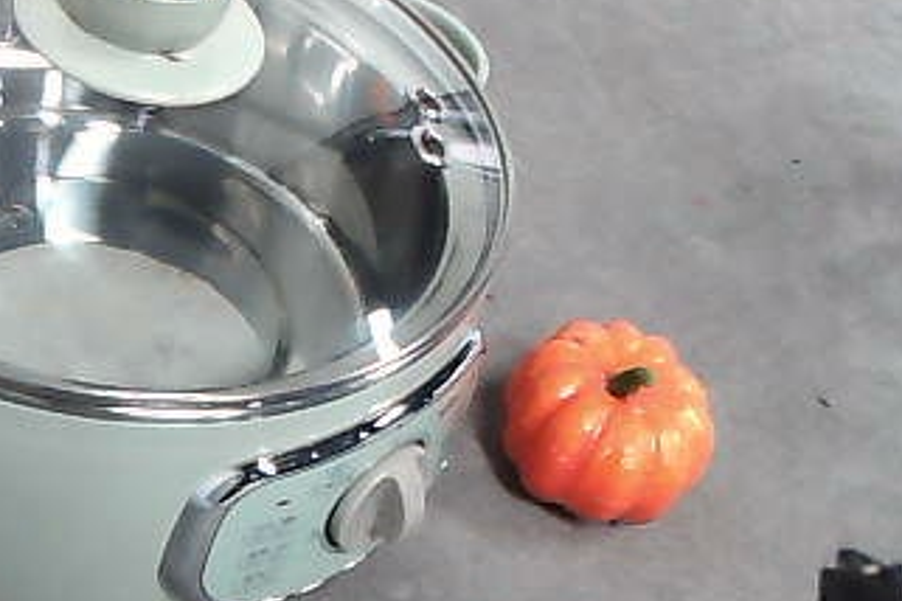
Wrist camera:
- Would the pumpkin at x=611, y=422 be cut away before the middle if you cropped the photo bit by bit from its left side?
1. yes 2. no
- 2. no
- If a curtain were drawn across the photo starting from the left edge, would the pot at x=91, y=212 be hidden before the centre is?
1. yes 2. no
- 1. yes
